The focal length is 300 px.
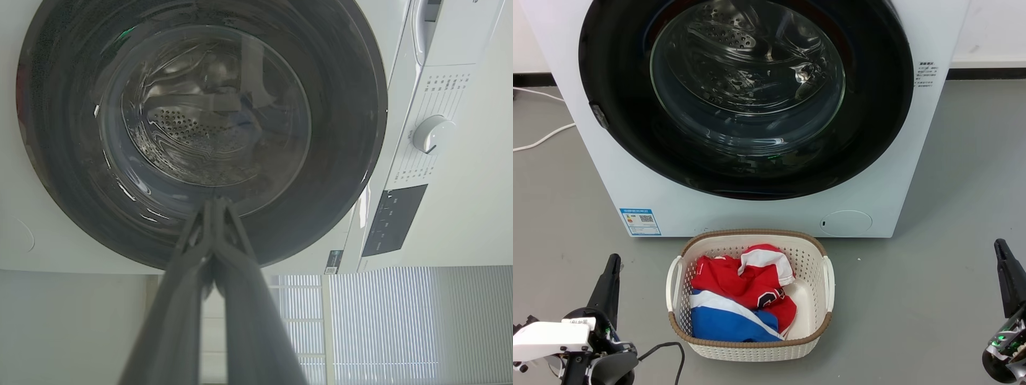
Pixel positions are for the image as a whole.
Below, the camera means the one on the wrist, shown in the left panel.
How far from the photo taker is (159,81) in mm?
427

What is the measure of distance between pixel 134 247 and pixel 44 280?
506 millimetres

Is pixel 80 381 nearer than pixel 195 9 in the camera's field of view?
No

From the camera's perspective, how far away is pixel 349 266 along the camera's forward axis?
0.620m

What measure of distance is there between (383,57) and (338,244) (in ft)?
1.072

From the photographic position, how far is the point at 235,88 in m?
0.436

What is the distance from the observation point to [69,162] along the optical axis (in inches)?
15.97

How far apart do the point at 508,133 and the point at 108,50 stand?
0.604m

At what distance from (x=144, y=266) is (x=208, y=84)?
0.373 m

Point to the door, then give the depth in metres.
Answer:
(67, 125), 0.384 metres

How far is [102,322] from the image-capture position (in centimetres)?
115.9

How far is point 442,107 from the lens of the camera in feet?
1.493

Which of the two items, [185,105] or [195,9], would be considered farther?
[185,105]

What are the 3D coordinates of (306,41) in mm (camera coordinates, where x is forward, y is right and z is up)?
(365, 58, 180)

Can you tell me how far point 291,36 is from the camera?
36.8cm

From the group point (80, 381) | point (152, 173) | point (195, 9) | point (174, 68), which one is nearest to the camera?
point (195, 9)

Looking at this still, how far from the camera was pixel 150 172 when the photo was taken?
1.655 ft

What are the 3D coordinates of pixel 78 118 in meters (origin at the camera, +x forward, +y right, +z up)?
(0.386, -0.241, 0.099)
